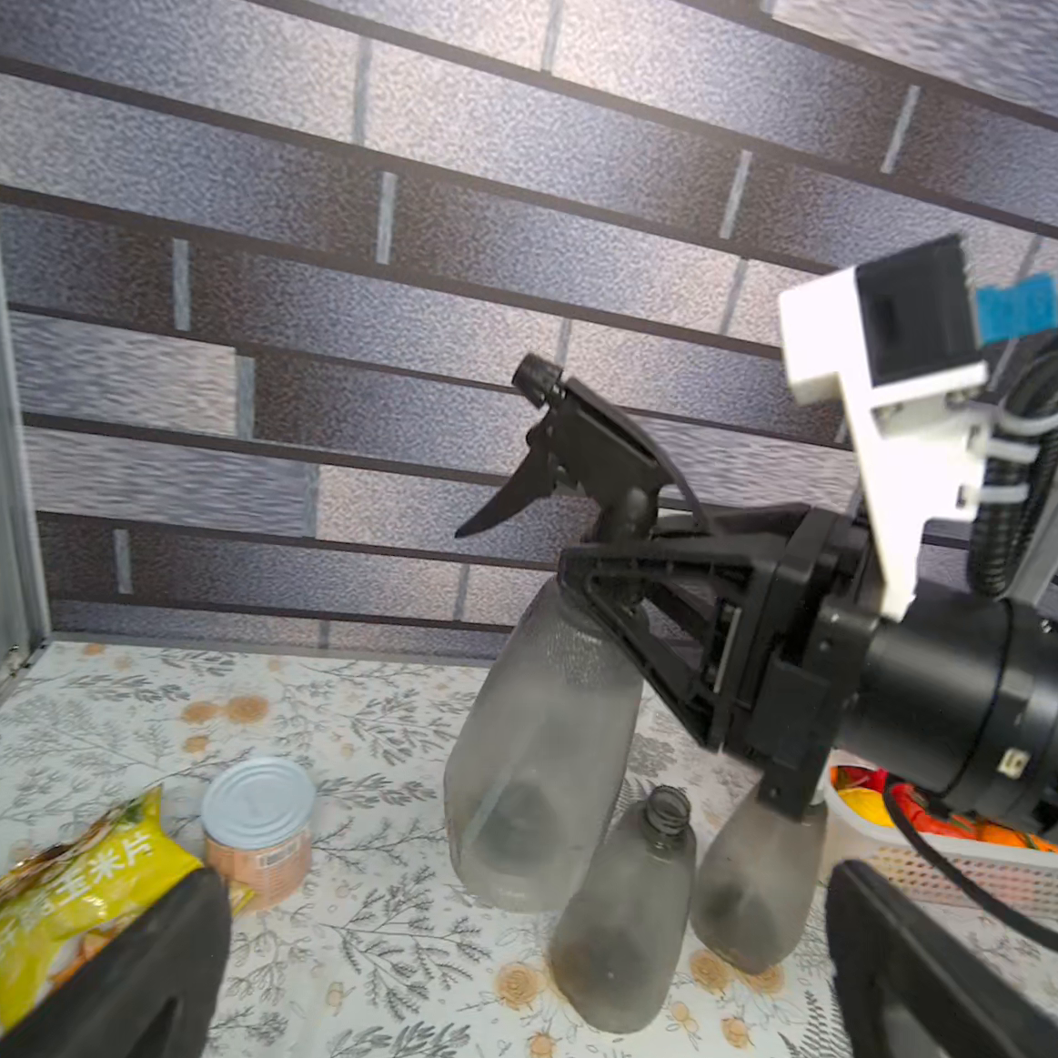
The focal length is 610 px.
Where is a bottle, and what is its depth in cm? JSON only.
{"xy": [622, 922], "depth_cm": 37.2}
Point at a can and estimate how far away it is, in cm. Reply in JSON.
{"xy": [258, 805], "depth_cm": 42.4}
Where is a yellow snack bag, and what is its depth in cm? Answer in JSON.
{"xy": [70, 896], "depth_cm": 35.9}
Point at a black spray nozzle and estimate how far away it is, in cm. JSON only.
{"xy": [592, 452], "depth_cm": 21.4}
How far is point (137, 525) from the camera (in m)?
0.62
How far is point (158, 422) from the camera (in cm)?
58.6
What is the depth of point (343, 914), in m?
0.43
